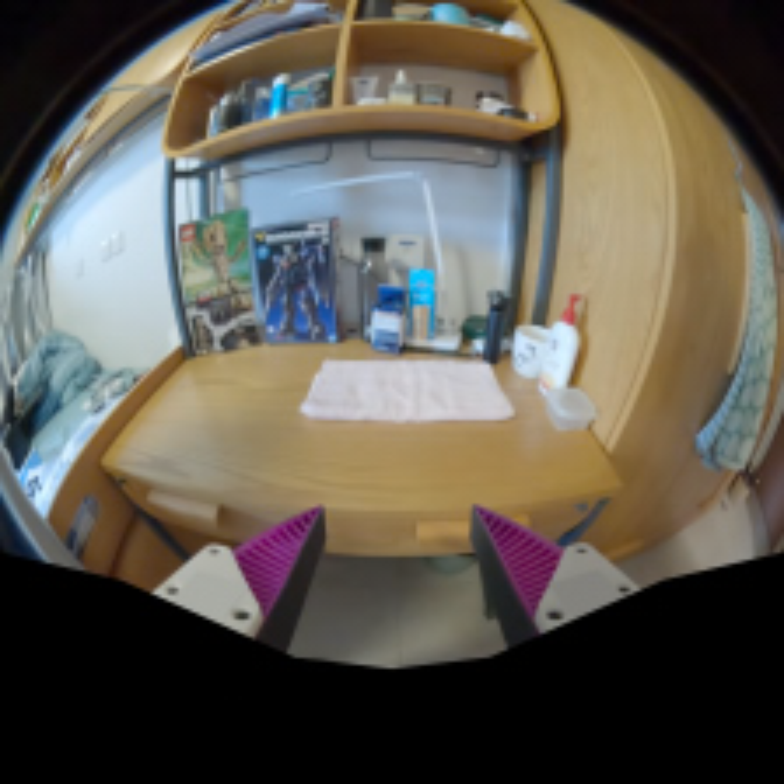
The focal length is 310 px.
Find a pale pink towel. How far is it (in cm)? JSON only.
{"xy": [407, 393], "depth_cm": 54.8}
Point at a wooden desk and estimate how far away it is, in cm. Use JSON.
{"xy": [246, 449], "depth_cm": 42.7}
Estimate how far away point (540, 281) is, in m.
0.594
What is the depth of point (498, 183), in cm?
65.6
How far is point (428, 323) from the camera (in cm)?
68.4
